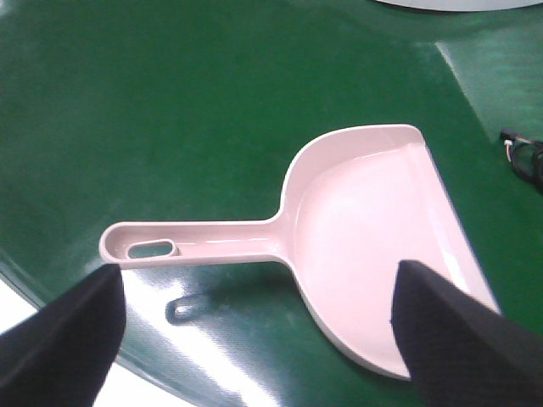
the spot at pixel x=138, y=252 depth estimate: 302 mm
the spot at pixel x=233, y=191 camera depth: 404 mm
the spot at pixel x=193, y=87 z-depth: 476 mm
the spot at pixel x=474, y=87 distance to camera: 464 mm
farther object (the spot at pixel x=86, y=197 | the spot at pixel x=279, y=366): The spot at pixel x=86, y=197
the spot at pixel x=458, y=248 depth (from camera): 365 mm
